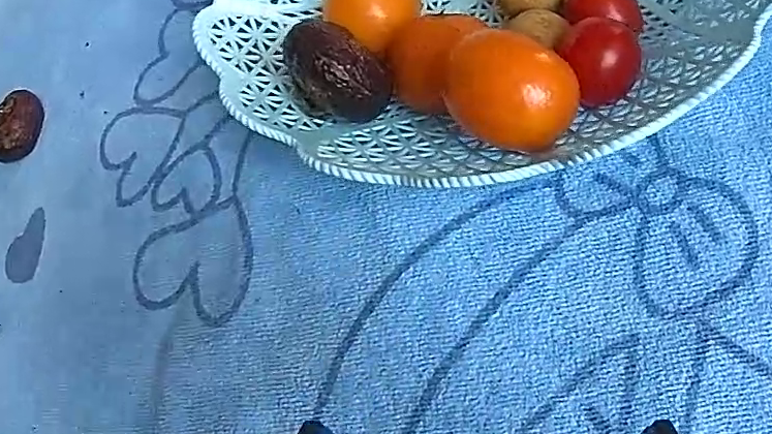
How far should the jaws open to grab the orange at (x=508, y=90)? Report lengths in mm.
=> 40
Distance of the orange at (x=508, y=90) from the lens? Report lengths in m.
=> 0.170
